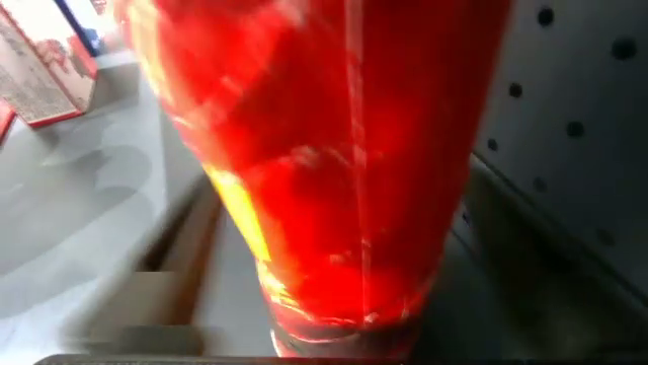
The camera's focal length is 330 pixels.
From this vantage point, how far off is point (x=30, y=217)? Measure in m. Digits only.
0.230
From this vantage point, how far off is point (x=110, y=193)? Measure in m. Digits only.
0.240
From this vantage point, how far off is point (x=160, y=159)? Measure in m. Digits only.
0.261
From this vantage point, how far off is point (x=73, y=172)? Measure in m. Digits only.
0.259
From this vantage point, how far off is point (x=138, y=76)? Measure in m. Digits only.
0.354
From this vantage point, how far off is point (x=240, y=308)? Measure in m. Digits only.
0.174
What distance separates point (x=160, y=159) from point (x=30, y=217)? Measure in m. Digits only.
0.092
